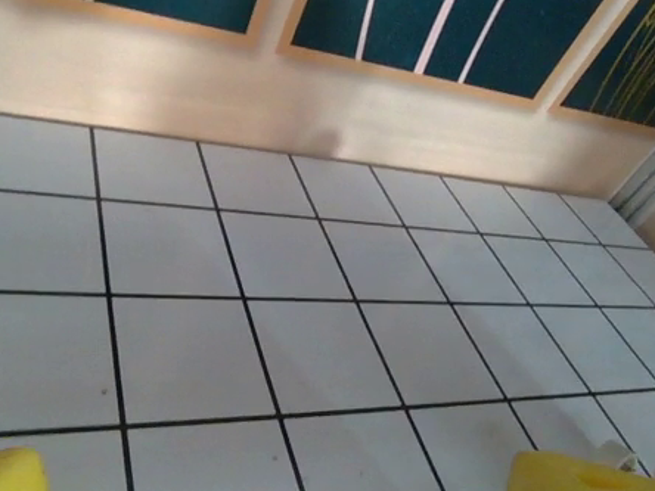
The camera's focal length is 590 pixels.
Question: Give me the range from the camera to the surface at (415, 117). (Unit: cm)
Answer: 64.4 cm

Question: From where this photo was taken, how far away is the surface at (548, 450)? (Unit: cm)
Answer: 45.0 cm

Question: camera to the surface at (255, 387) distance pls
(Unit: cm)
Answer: 38.1 cm

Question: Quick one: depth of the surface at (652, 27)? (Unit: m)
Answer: 0.673 m

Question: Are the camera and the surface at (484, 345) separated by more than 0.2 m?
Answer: Yes

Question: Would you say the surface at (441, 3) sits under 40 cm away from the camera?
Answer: No

